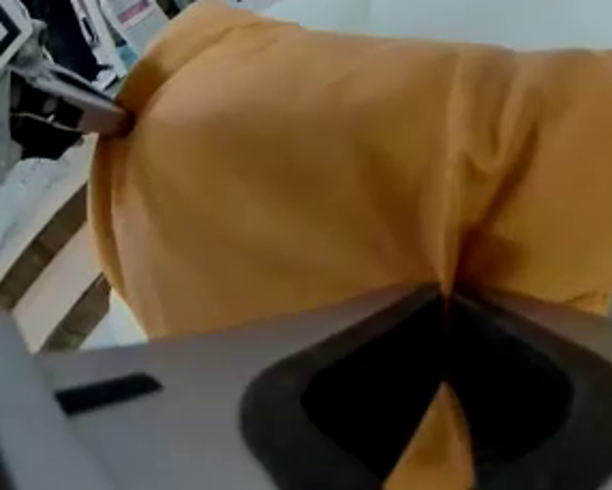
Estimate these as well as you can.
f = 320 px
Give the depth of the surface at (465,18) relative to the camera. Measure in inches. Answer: 8.9 inches
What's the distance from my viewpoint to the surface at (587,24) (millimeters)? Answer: 140 millimeters
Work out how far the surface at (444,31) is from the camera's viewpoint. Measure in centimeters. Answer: 24.9 centimeters
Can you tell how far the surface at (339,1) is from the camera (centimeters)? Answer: 34.8 centimeters
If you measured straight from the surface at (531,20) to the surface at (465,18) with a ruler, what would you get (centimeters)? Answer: 7.0 centimeters
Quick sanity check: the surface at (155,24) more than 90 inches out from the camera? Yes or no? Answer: no
